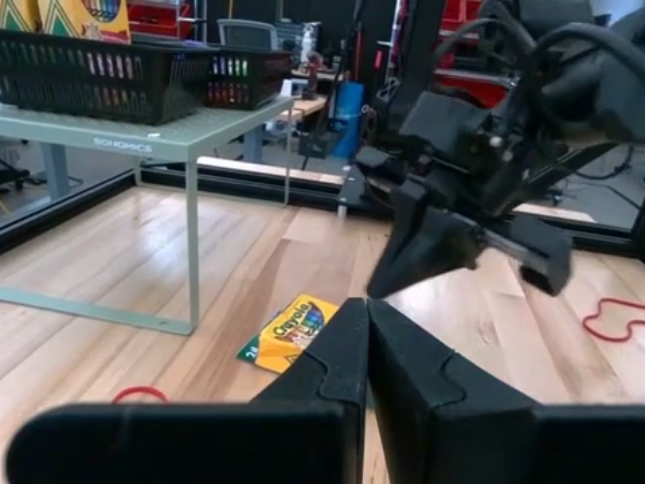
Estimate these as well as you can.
1. Which is farther away in this picture, the point at (112, 123) or the point at (566, 331)? Answer in a sentence.
The point at (566, 331) is the farther one.
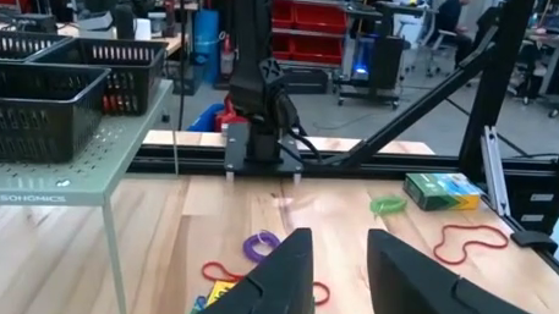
2. Which is farther away in this picture, the point at (25, 307) or the point at (214, 87)? Answer in a sentence.
The point at (214, 87) is the farther one.
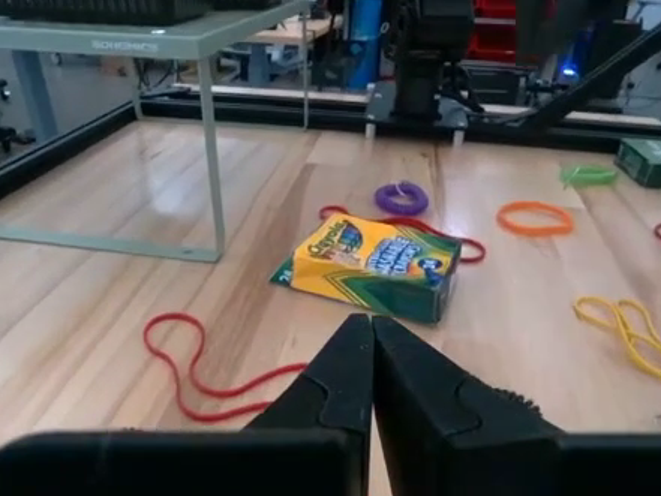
3. Which is farther away in this picture, the point at (125, 135) or the point at (117, 364)? Answer in a sentence.
The point at (125, 135) is the farther one.
